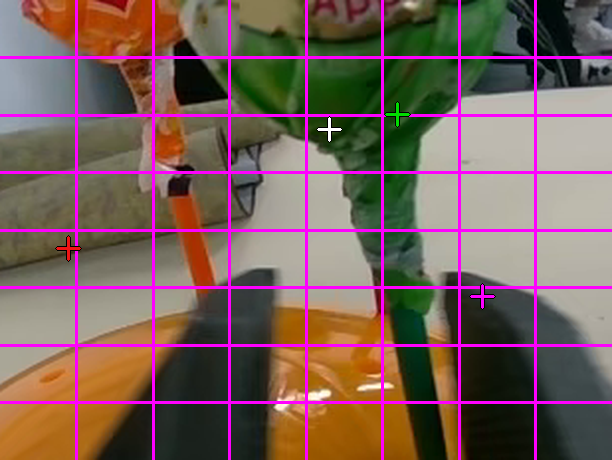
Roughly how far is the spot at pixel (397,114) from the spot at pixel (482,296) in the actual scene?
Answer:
22 mm.
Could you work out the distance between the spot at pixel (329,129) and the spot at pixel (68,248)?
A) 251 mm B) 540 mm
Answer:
B)
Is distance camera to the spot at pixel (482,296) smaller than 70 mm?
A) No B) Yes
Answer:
A)
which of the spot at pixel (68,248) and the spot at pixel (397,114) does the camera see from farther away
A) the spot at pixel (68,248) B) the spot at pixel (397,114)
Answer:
A)
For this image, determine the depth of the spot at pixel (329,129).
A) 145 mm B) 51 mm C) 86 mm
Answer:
C)
